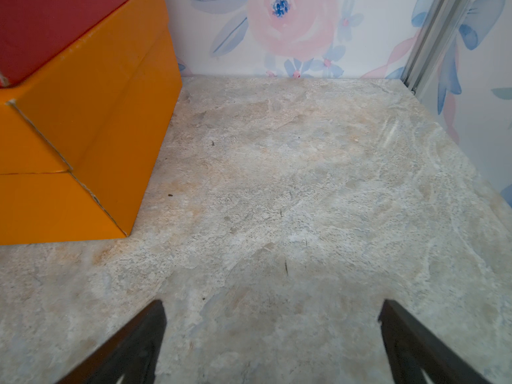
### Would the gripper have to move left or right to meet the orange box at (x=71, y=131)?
left

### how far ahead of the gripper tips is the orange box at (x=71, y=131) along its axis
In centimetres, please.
6

